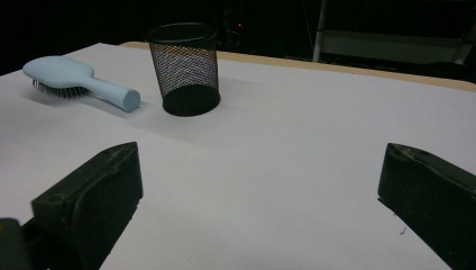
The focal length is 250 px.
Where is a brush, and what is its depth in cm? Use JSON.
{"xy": [63, 78], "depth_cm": 35.7}
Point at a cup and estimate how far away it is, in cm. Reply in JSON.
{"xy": [181, 42], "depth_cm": 26.6}
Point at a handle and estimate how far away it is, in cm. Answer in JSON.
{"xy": [122, 97], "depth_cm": 32.3}
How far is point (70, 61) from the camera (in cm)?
39.6
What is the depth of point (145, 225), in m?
0.196
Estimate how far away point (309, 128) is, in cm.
29.1
